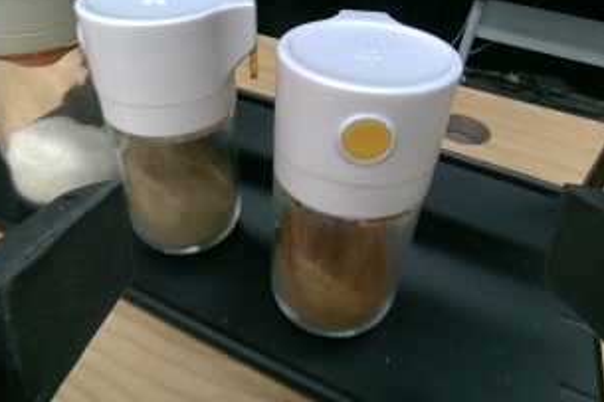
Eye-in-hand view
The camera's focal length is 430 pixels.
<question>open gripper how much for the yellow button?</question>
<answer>1.4 cm</answer>
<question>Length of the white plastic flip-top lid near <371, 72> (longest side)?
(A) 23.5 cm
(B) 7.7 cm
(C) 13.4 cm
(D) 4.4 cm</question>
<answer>B</answer>
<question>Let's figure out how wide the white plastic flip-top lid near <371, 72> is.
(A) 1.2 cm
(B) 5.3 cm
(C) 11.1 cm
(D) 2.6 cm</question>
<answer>B</answer>
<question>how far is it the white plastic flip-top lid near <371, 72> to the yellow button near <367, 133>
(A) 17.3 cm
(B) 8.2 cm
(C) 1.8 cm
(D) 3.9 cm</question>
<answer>C</answer>
